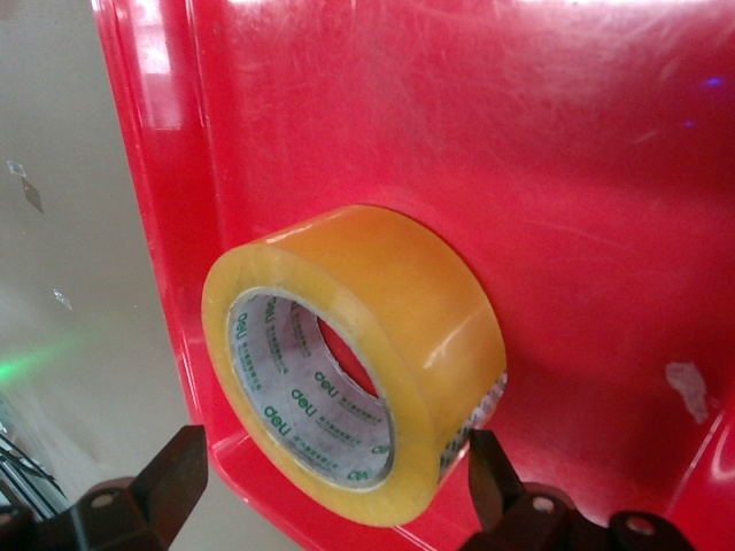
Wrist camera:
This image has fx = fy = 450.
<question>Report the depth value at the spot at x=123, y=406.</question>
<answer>45.7 cm.</answer>
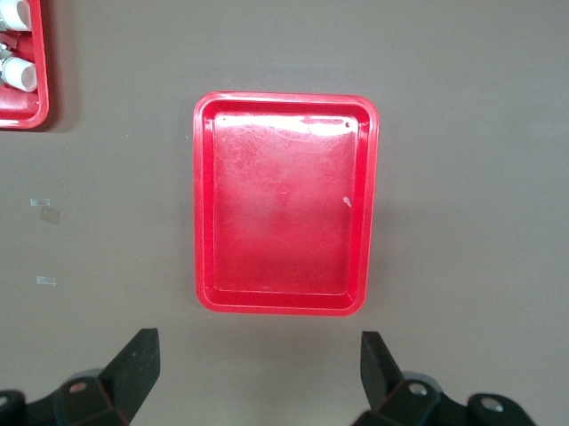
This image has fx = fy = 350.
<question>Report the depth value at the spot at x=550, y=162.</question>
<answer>51.8 cm.</answer>
